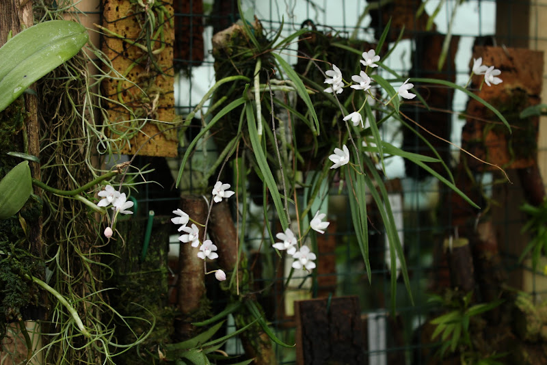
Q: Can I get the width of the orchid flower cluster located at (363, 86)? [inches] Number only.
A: 4.5
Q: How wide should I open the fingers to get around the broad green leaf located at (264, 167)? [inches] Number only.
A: 0.5
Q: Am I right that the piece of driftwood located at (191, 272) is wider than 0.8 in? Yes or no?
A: Yes
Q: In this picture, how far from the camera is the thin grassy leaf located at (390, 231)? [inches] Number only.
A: 40.7
